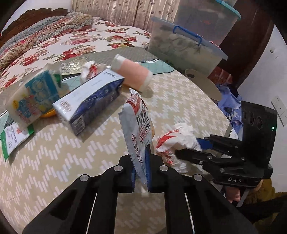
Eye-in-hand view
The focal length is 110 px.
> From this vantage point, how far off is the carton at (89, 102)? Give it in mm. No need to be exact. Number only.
141
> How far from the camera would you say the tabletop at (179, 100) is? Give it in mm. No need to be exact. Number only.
269
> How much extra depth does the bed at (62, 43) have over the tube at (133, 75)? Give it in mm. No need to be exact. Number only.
345
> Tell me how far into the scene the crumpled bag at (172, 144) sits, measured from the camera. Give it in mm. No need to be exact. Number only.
146
